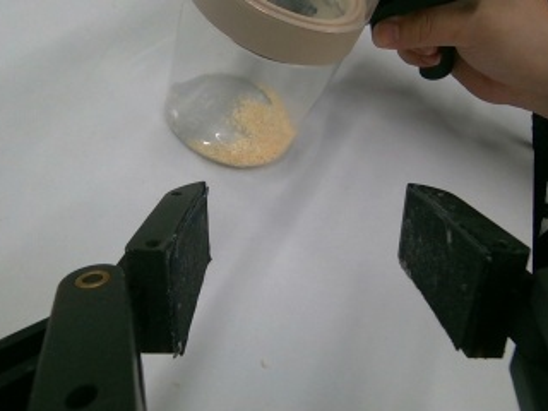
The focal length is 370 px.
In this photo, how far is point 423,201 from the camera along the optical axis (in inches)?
3.79

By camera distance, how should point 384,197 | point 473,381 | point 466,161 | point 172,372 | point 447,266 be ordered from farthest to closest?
point 466,161, point 384,197, point 473,381, point 172,372, point 447,266

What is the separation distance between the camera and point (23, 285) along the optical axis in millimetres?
144

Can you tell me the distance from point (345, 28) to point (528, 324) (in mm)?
126

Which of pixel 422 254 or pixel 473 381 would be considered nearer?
pixel 422 254

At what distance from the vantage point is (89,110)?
19.4cm

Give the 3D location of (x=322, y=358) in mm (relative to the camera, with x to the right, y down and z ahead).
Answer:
(22, 71, 171)

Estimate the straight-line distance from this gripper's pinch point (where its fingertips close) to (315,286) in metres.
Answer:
0.085

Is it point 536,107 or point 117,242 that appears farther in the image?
point 536,107

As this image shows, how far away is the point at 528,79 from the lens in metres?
0.232

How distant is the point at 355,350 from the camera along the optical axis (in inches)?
7.06

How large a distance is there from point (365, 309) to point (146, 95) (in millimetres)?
170

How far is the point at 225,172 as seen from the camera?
0.205 meters

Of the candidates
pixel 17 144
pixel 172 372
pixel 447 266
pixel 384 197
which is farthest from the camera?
pixel 384 197

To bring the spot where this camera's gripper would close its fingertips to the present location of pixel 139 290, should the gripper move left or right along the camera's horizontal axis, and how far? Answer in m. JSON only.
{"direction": "left", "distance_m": 0.035}

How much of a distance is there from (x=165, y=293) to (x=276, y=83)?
0.388ft

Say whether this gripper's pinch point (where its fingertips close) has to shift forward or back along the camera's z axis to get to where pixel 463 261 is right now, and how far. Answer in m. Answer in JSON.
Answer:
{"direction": "back", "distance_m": 0.034}

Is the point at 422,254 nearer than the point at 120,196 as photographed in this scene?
Yes

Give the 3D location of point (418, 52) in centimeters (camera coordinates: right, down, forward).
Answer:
(9.6, -10.1, 24.5)

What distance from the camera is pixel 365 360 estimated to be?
0.178m

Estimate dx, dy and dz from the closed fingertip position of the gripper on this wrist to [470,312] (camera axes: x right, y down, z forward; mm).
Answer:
(32, 16, -36)

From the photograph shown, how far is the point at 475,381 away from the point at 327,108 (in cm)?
18.7

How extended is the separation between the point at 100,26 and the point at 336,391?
245 millimetres

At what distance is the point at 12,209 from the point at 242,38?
12.2 cm

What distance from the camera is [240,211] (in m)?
0.196

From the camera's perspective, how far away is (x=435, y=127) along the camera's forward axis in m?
0.298

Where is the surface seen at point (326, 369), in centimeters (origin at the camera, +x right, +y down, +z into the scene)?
(2.4, 7.5, 17.0)
